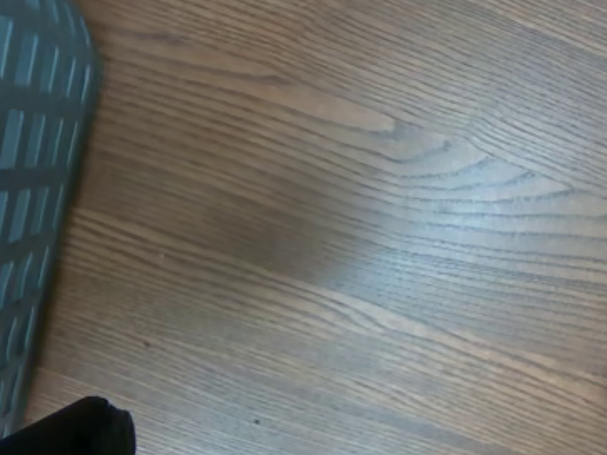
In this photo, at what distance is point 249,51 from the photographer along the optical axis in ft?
1.18

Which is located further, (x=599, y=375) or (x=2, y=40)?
(x=599, y=375)

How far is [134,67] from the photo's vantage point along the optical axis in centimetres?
36.3

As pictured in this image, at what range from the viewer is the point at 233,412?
15.00 inches

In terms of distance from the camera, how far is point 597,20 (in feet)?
1.13

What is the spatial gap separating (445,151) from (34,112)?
0.23 m

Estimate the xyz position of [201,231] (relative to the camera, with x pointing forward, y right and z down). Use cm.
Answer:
(37.0, -6.5, 0.3)

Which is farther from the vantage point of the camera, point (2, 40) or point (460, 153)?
point (460, 153)

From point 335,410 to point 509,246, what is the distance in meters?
0.17

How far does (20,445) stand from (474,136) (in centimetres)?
32.9

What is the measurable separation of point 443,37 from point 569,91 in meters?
0.09

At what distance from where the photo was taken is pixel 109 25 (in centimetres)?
36.1

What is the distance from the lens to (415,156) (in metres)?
0.36

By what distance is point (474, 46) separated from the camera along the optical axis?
13.78 inches

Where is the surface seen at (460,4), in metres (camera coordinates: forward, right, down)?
(0.348, 0.104, -0.147)

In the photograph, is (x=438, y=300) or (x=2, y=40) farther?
(x=438, y=300)

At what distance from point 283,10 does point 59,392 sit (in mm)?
292

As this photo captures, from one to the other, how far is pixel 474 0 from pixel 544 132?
9.9cm

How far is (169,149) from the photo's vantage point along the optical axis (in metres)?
0.37

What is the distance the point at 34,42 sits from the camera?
9.88 inches

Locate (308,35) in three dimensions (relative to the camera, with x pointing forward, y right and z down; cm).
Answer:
(35.5, 0.4, -12.3)
